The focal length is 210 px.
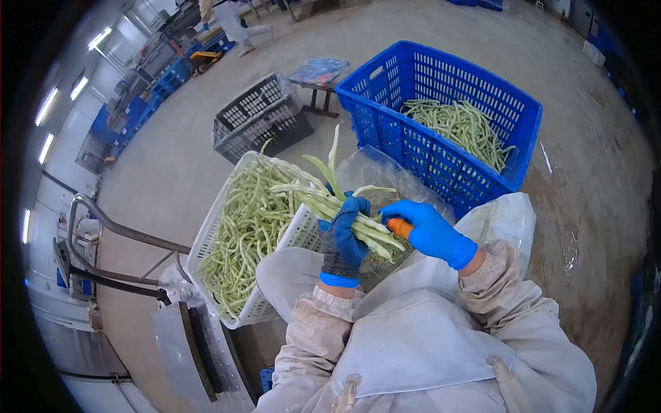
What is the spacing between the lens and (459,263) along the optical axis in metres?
0.271

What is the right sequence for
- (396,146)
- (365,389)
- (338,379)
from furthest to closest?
(396,146), (338,379), (365,389)

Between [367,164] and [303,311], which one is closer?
[303,311]

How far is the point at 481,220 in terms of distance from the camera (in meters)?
0.415

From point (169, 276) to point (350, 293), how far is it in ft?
4.383

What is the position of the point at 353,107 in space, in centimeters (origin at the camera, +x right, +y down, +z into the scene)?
(3.5, -40.6, 70.6)

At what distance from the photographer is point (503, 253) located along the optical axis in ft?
0.821

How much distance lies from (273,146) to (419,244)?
1.154 m

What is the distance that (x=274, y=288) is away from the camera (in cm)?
44.8

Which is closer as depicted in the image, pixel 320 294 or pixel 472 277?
pixel 472 277

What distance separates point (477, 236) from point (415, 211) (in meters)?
0.221

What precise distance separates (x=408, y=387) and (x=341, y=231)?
0.755 feet

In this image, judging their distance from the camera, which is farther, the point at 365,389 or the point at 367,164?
the point at 367,164

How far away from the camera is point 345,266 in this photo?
1.059 ft

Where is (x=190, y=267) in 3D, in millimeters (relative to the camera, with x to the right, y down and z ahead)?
(-701, 226, 761)

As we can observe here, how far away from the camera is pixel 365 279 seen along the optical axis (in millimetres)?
891

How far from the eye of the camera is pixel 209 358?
725 mm

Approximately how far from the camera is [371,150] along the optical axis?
0.862 metres

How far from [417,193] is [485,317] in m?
0.557

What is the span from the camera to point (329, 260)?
0.327 m

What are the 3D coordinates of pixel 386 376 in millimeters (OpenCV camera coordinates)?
(45, 168, 176)

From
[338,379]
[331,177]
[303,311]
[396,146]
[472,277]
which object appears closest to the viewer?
[338,379]

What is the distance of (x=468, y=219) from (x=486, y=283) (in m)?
0.270
